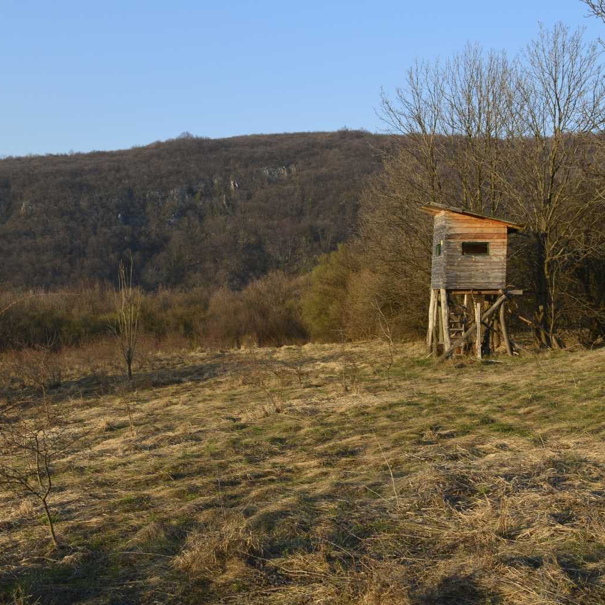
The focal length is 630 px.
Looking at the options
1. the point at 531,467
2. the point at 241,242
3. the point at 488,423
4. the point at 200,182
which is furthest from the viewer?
the point at 200,182

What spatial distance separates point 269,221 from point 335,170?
1208 cm

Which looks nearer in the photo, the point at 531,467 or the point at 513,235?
the point at 531,467

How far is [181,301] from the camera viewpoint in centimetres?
3298

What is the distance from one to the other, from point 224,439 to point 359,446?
2.13 m

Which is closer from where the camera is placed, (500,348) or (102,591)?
(102,591)

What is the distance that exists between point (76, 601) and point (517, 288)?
58.8 ft

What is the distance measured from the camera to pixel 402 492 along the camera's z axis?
6.29 metres

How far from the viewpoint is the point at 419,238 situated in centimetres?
2066

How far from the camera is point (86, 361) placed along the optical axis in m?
21.1

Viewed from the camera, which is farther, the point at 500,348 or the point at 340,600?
the point at 500,348

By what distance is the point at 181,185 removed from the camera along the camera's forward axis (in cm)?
5641

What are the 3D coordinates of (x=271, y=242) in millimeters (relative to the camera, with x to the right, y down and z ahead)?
(-2367, -4618, 48636)

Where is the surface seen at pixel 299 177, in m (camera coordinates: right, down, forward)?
(-0.31, -11.75, 59.73)

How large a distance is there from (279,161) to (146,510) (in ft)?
197

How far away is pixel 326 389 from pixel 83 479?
6355 millimetres

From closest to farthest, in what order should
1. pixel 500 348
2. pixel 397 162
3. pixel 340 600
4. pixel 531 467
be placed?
pixel 340 600
pixel 531 467
pixel 500 348
pixel 397 162

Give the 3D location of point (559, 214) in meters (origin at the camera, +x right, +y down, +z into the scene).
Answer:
(7.24, -2.49, 17.86)

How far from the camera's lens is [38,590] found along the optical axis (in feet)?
15.3

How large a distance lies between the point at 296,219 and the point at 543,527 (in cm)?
4769

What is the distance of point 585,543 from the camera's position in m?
4.97

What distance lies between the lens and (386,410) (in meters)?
10.5

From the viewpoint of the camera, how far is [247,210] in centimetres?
5348
